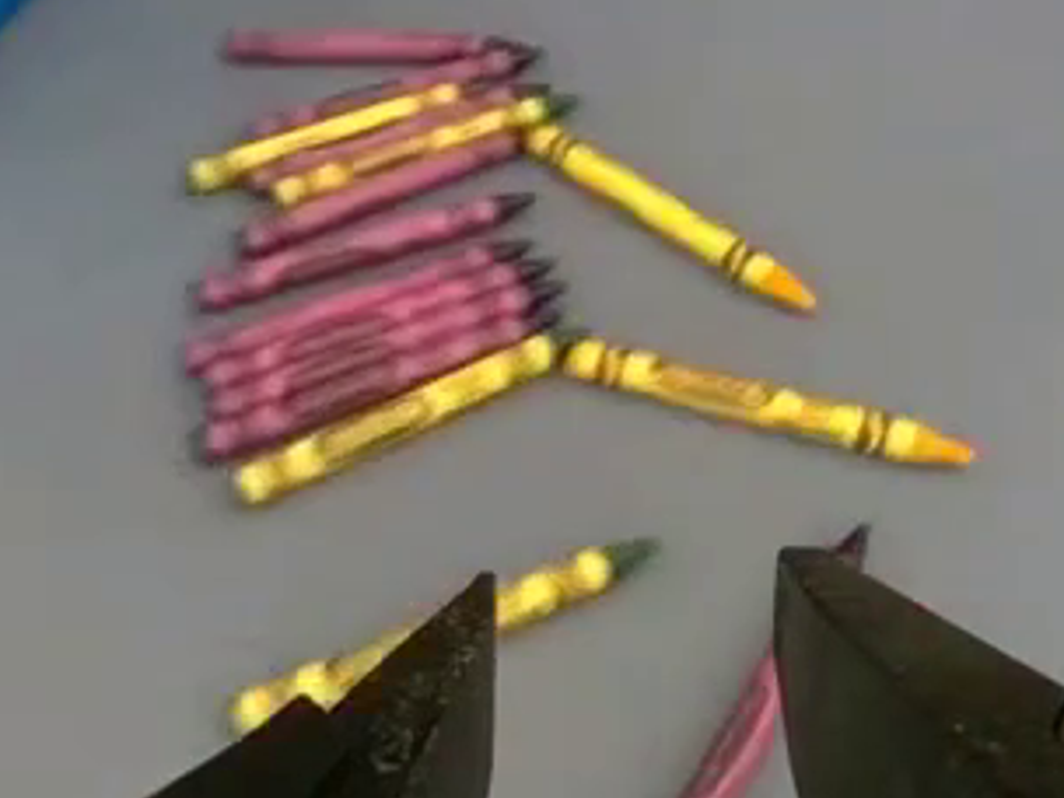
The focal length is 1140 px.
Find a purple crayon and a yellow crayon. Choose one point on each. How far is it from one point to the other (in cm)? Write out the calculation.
Purple crayon: pixel (411, 232), depth ≈ 29.0 cm
Yellow crayon: pixel (652, 204), depth ≈ 29.3 cm
Offset across the image ≈ 6.3 cm
Depth offset = 29.3 − 29.0 = 0.3 cm
Distance = √(offset across the image² + depth offset²) = √(6.3² + 0.3²) = 6.3 cm
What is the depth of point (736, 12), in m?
0.351
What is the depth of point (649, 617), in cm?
23.1
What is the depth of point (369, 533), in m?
0.245
